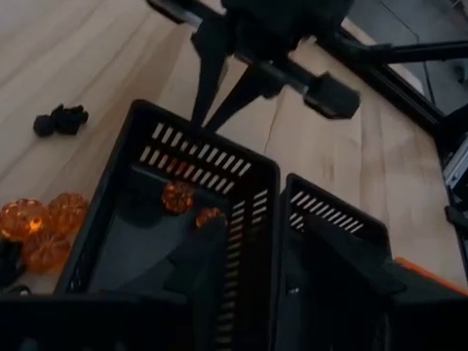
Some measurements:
[INFO] the black basket located at (166, 151) axial distance ahead of gripper: 12.5 cm
[INFO] the black basket located at (166, 151) horizontal offset from tool tip: left by 6.5 cm
[INFO] the small translucent orange trinket located at (22, 218) L-R distance from jaws: left by 13.2 cm
[INFO] the small translucent orange trinket located at (22, 218) depth (from camera): 17.4 cm
